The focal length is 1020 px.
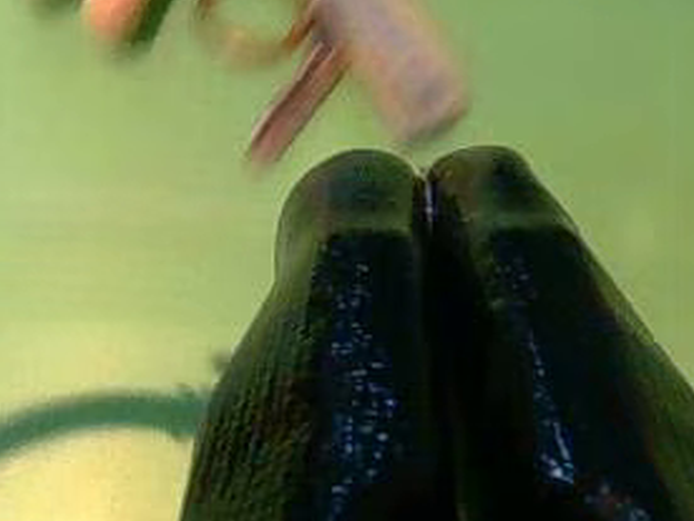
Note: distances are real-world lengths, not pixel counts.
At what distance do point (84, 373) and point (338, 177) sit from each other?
0.276 feet

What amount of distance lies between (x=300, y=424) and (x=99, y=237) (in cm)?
11.3

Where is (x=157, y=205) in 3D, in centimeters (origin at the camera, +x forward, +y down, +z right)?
(17.3, -1.0, -3.2)

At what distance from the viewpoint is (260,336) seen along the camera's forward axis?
7.4 cm

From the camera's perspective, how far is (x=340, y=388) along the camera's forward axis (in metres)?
0.065

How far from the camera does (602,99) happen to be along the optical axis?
190 millimetres

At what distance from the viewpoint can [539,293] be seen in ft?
0.233

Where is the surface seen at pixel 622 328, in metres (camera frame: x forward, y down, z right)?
(0.071, 0.005, 0.019)

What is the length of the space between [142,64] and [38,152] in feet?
0.081

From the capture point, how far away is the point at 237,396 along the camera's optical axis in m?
0.070

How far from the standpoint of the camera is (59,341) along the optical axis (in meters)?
0.162

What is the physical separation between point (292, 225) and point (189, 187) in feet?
0.286

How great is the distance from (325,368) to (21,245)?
11.4cm

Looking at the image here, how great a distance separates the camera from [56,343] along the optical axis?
16.2 cm

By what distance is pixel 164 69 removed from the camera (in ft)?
0.598

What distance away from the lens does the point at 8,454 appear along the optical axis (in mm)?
156

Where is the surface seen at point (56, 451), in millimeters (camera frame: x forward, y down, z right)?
(157, 28, -44)
